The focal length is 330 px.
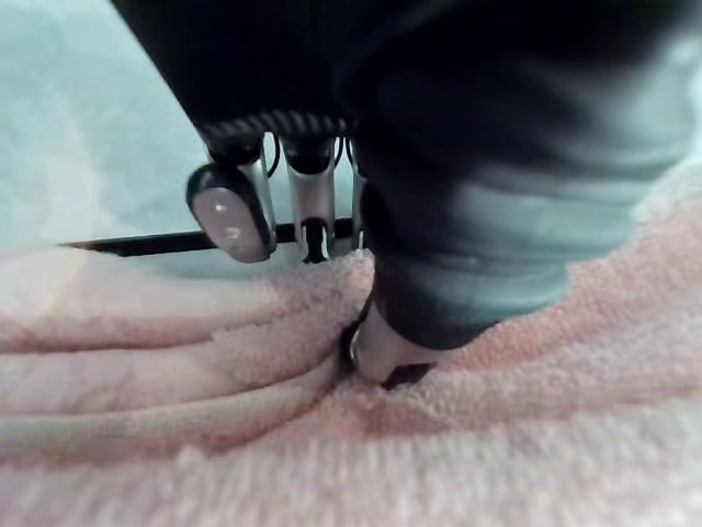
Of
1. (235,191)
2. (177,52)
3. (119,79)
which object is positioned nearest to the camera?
(177,52)

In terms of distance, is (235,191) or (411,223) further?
(235,191)

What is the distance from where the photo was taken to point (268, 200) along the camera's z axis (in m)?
0.108

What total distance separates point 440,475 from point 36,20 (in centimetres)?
20.5

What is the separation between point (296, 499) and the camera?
105 mm

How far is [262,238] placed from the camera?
0.113 meters

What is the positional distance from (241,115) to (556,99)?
69mm

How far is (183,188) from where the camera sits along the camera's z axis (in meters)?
0.132

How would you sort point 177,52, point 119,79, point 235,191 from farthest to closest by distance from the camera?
1. point 119,79
2. point 235,191
3. point 177,52

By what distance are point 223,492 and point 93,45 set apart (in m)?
0.154

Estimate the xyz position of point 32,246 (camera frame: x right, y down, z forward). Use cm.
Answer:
(-11.5, -0.9, 11.7)

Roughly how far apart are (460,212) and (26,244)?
0.147 metres

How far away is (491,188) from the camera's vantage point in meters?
0.061

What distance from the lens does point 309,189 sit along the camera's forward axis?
0.404ft

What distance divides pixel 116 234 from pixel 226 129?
73 mm

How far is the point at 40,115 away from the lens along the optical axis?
0.452 feet

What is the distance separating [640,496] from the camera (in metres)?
0.107

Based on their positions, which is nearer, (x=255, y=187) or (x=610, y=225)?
(x=610, y=225)

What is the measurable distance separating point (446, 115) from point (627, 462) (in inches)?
5.19

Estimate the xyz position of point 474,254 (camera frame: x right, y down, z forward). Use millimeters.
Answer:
(22, -4, 64)

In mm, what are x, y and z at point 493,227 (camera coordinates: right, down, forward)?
(25, -9, 63)

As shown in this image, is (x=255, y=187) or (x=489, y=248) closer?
(x=489, y=248)

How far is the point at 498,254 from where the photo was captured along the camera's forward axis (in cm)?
6.5
